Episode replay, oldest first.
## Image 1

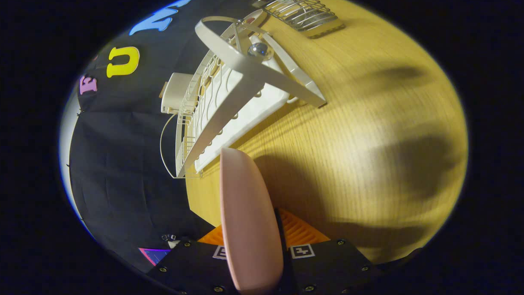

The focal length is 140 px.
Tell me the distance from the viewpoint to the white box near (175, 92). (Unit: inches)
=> 18 inches
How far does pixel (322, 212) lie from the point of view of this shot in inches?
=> 4 inches
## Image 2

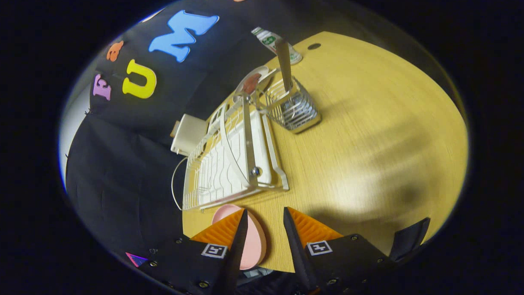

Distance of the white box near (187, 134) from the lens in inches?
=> 24 inches
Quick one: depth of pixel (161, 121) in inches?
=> 32 inches
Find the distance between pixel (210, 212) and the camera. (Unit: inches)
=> 15 inches
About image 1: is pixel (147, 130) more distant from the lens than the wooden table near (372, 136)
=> yep
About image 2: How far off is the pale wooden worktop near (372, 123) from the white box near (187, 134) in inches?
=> 27 inches
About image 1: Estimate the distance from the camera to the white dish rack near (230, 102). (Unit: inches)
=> 3 inches
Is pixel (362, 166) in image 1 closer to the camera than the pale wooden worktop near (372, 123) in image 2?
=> yep
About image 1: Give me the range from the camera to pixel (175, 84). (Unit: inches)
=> 18 inches
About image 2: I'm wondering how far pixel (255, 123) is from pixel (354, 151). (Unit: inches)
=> 10 inches
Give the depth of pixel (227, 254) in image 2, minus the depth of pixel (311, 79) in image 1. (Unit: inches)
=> -2 inches
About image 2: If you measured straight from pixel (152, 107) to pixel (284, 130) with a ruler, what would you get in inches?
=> 36 inches
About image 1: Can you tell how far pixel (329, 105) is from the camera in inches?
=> 4 inches
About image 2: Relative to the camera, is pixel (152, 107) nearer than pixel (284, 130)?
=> nope
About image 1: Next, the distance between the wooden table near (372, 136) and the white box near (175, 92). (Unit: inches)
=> 25 inches
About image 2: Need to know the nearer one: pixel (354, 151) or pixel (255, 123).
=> pixel (354, 151)
